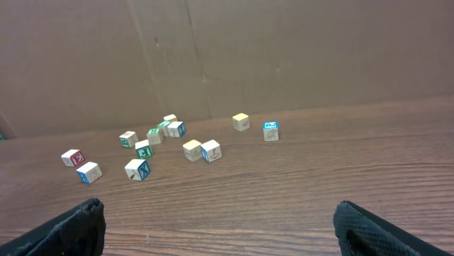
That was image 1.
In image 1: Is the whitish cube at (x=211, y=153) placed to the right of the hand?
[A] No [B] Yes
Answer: [A] No
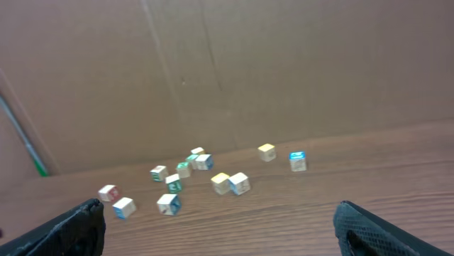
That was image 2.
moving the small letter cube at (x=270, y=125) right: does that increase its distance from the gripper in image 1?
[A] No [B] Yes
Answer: [B] Yes
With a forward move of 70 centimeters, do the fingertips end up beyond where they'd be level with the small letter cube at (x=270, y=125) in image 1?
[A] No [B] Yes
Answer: [B] Yes
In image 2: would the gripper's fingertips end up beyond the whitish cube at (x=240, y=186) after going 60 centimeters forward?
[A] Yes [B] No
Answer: [A] Yes
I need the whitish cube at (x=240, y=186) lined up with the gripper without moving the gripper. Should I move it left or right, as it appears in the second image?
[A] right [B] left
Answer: [B] left
